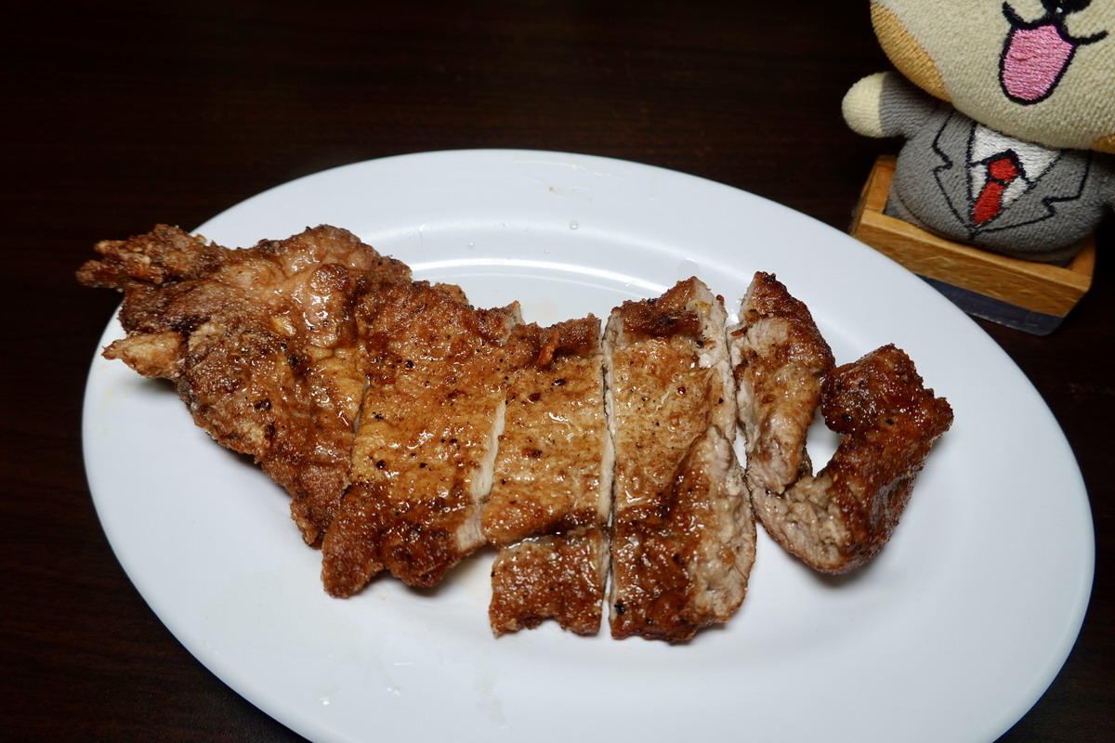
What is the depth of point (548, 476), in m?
0.189
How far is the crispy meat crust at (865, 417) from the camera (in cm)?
21.0
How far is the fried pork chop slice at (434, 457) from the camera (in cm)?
21.4
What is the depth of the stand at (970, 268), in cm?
24.7
